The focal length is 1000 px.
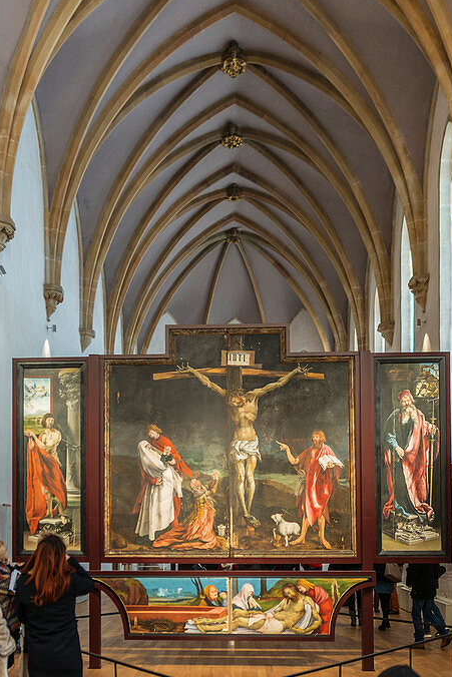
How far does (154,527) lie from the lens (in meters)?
11.2

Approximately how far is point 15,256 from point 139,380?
6511 millimetres

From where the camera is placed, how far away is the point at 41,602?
601 cm

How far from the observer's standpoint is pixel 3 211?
15.5m

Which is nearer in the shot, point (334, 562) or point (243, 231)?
point (334, 562)

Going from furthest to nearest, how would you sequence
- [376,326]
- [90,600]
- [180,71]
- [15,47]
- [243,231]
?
[243,231] > [376,326] > [180,71] > [15,47] > [90,600]

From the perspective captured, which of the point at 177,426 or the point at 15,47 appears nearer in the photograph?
the point at 177,426

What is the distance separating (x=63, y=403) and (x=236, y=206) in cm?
2084

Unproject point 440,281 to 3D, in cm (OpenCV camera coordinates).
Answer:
(377, -99, 1765)

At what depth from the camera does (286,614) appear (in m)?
10.8

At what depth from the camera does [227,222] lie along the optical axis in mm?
32500

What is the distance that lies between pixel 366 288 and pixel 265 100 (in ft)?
19.9

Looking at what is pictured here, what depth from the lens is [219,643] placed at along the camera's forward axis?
12.2m

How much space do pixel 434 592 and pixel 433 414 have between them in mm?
2066

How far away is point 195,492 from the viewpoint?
1126cm

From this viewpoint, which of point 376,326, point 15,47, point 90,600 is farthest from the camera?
point 376,326

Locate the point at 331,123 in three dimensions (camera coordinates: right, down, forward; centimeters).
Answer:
(238, -486, 2274)

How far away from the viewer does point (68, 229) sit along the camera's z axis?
74.1 ft

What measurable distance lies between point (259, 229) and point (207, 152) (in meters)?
6.33

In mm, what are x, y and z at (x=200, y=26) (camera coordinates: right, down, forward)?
(-495, -6167, 19876)

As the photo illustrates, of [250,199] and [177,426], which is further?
[250,199]

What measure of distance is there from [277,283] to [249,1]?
17555 millimetres

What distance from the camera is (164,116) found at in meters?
23.0
